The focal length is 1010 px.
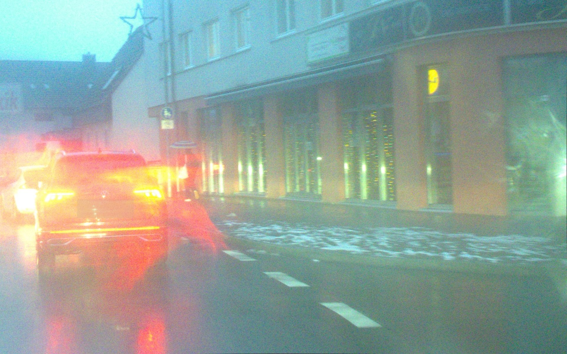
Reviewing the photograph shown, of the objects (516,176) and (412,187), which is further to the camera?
(412,187)

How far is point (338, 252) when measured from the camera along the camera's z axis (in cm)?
1475

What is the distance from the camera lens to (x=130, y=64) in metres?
49.9

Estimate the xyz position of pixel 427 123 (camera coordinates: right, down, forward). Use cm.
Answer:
(291, -100, 2015)

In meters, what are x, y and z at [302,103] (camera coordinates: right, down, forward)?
(0.55, -1.85, 26.68)

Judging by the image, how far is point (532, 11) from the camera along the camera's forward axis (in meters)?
17.9

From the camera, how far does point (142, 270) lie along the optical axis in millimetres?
13208

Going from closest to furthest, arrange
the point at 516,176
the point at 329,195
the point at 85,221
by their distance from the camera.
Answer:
the point at 85,221
the point at 516,176
the point at 329,195

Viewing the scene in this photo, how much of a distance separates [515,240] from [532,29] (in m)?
4.48

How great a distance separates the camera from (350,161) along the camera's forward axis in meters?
23.9

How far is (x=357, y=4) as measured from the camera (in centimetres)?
2278

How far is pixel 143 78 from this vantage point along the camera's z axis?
5030 cm

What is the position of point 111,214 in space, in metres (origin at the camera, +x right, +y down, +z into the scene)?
(-2.22, 0.54, 13.20)

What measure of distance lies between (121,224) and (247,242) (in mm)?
3705

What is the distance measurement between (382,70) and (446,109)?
2.25 metres

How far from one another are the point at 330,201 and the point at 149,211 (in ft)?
38.9

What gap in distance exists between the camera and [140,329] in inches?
522

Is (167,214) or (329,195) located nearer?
(167,214)

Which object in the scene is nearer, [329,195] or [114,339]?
[114,339]

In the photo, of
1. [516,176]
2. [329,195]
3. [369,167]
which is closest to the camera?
[516,176]

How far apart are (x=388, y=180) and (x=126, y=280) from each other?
33.0ft

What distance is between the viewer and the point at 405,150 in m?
21.0

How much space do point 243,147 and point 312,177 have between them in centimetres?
555
